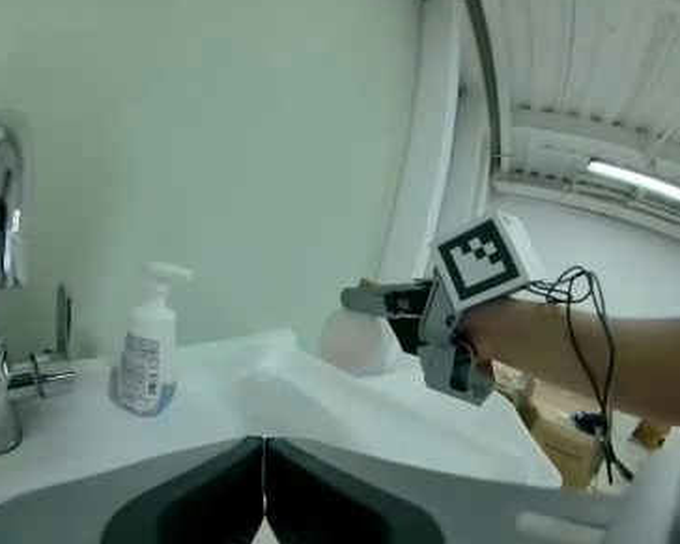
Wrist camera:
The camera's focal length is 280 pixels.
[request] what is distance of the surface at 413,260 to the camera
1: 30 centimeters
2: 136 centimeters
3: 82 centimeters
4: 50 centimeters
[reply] 2
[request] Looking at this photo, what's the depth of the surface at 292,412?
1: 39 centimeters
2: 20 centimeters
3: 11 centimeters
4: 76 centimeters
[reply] 1
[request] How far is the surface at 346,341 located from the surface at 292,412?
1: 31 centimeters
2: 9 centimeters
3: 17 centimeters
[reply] 3
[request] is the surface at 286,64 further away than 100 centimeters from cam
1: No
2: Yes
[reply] 1
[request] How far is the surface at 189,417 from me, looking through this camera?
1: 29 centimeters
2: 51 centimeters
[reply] 1
